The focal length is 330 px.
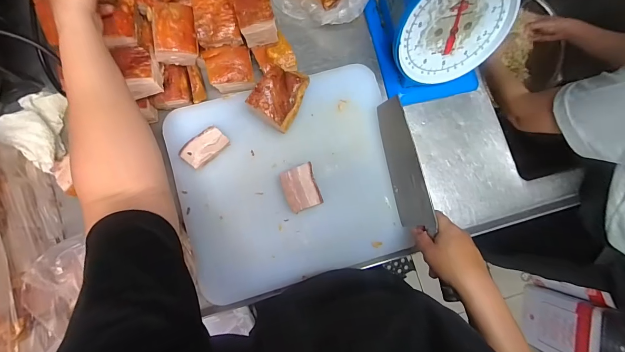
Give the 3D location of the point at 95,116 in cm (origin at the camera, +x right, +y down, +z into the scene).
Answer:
(-25.1, -6.9, 36.6)

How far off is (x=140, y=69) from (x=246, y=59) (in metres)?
0.175

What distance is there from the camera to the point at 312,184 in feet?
1.802

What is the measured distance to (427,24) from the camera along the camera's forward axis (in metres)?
0.522

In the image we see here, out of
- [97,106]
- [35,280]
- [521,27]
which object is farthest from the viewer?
[521,27]

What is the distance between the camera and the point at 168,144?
0.554 m

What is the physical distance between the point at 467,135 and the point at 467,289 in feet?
1.029

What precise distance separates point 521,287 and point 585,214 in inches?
38.66

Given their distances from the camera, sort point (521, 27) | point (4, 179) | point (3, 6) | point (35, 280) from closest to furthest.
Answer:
point (35, 280)
point (4, 179)
point (3, 6)
point (521, 27)

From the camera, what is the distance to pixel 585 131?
21.37 inches

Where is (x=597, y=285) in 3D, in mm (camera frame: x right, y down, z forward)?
(586, 224, 706)

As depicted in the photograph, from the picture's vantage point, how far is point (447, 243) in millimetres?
477

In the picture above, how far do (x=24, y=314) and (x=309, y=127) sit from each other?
0.492 meters

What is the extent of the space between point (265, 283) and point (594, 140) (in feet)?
1.902

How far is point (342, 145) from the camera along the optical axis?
593mm

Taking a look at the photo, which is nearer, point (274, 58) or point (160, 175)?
point (160, 175)

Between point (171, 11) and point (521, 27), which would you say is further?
point (521, 27)

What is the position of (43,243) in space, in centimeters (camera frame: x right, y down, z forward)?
(-41.9, 10.5, 49.6)

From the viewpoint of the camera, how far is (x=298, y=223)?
1.875 ft

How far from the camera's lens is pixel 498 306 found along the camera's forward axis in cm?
44.5

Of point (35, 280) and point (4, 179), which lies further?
point (4, 179)

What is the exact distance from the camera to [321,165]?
58.7 cm

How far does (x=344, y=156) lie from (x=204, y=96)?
0.896 ft
